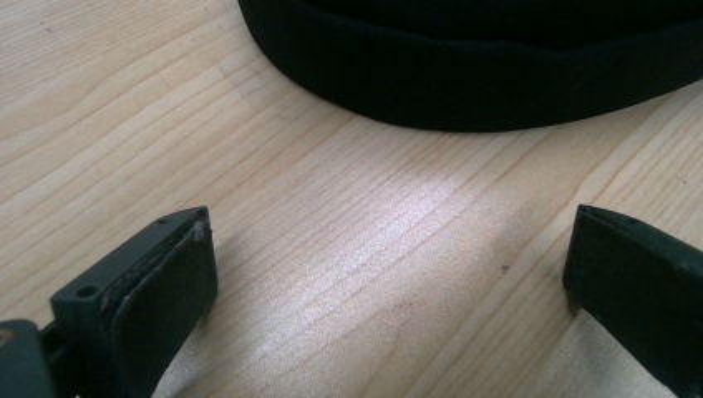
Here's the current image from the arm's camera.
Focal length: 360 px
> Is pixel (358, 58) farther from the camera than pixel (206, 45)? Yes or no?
No
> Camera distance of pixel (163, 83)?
0.132 metres
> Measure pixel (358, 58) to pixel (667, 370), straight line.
0.102 metres
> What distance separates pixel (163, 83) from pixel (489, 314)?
0.134 metres
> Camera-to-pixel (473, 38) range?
0.101 metres
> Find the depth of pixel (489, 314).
0.094 metres
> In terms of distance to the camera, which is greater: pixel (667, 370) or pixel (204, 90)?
Pixel (204, 90)
